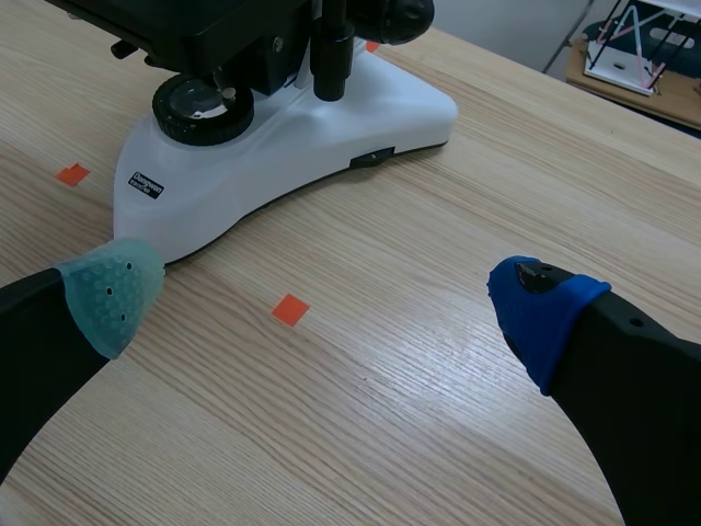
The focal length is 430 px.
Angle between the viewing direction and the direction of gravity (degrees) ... 30
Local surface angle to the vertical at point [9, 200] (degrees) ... 90
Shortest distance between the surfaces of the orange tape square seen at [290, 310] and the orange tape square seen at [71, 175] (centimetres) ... 19.5
